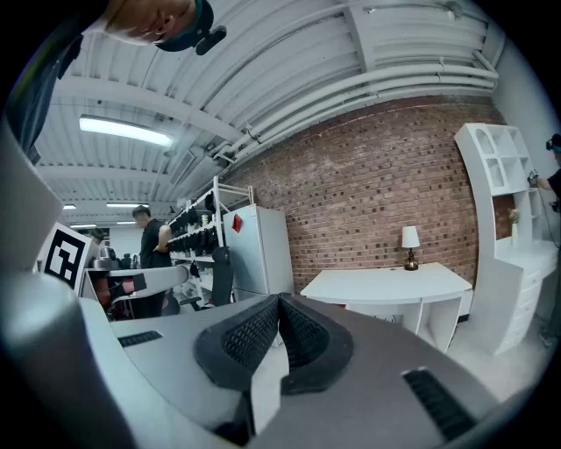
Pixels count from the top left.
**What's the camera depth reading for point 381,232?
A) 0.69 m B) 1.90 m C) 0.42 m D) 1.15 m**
D

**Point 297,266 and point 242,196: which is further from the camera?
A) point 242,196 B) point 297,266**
A

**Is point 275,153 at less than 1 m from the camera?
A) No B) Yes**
A

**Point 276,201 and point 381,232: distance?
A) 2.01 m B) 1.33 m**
B

